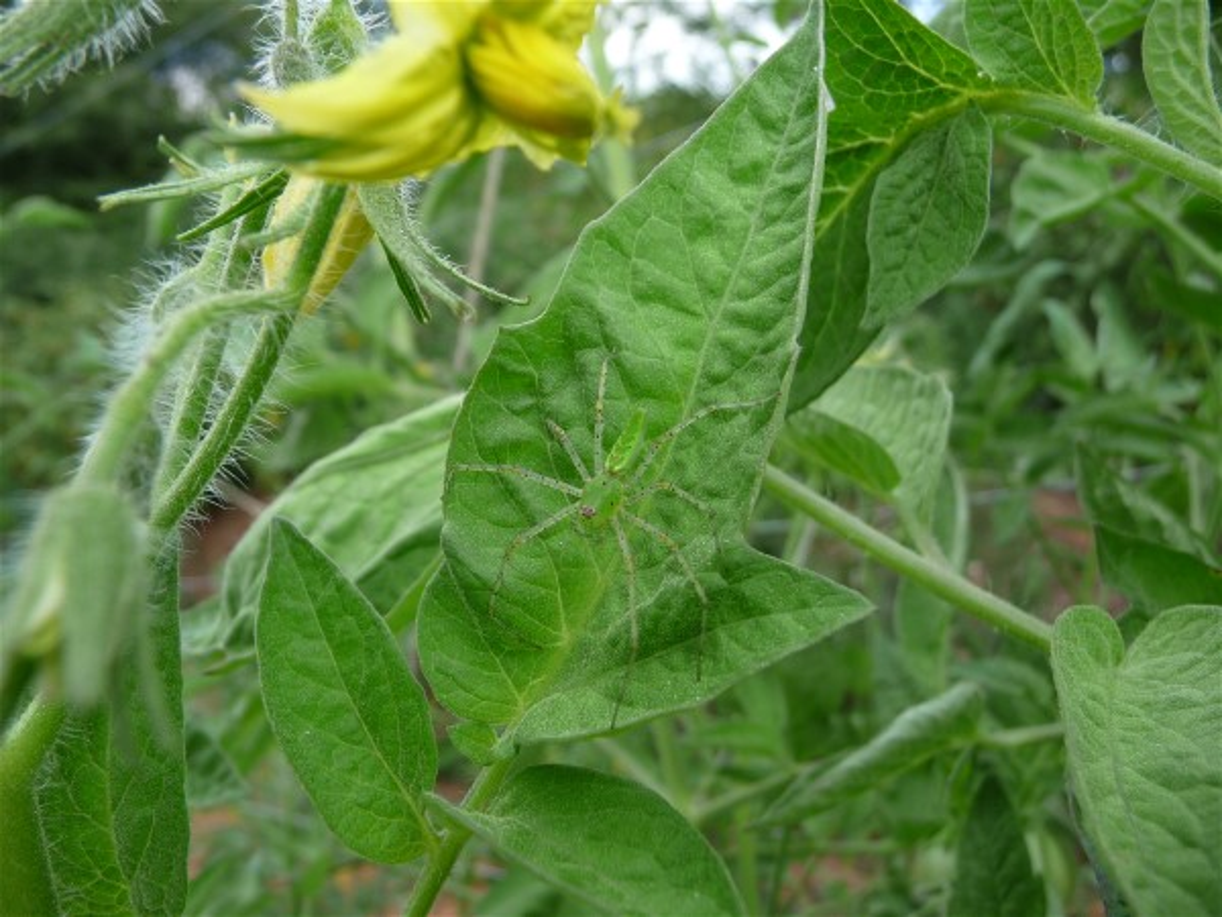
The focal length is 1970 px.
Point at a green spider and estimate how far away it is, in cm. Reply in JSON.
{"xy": [612, 498], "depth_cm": 21.8}
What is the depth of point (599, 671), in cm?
19.7
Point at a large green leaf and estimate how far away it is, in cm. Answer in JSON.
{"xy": [695, 461], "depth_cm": 19.8}
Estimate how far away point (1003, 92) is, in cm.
22.5
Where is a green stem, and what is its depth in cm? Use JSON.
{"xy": [251, 373], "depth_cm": 18.4}
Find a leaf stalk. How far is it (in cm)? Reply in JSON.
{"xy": [911, 563], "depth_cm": 24.2}
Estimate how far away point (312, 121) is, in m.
0.16
